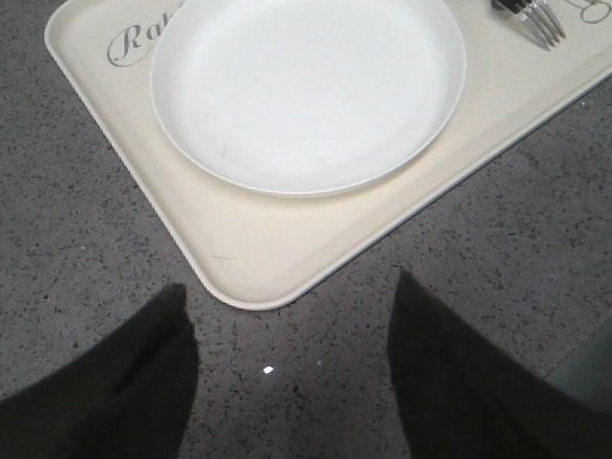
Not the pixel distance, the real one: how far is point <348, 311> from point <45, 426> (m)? 0.210
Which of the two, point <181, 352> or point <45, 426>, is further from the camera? point <181, 352>
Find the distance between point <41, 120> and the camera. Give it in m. 0.342
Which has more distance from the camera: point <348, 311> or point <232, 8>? point <232, 8>
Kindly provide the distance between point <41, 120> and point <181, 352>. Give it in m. 0.290
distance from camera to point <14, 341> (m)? 0.280
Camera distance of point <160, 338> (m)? 0.097
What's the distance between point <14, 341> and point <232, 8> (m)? 0.236
